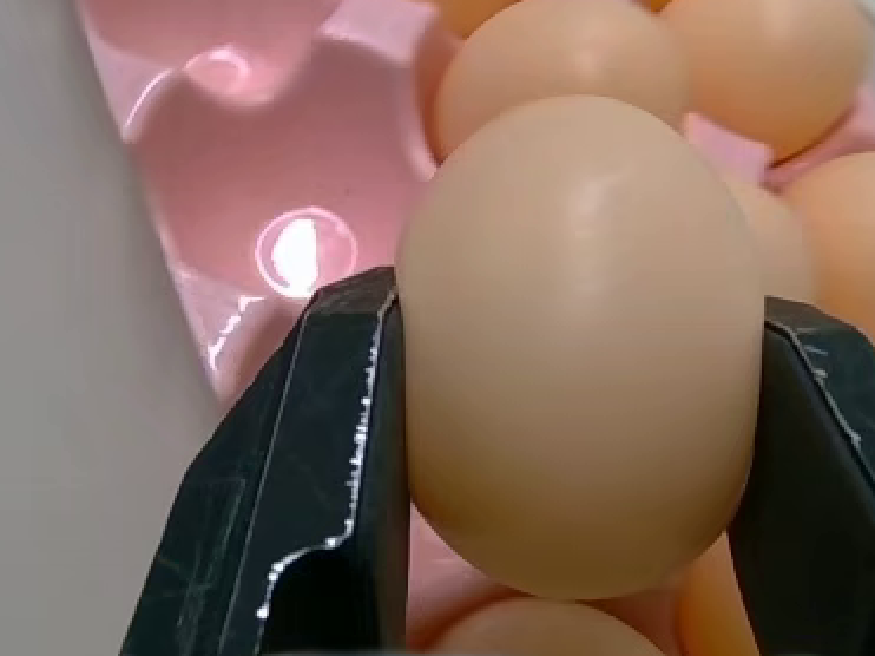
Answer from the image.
[INFO] the single egg @ (576, 336) observed depth: 7.7 centimetres
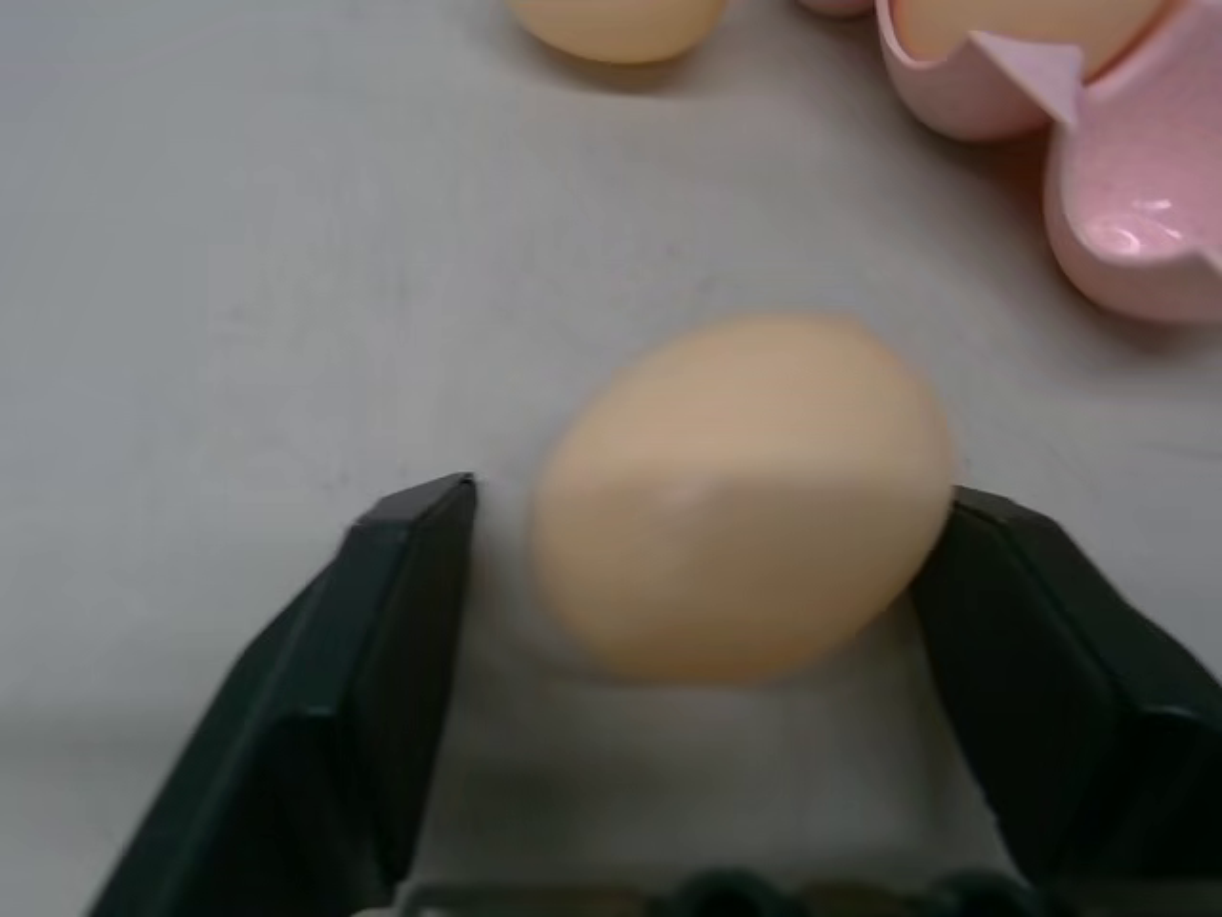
[INFO] the close-up smooth tan-orange oval egg @ (747, 503) observed depth: 7.3 centimetres
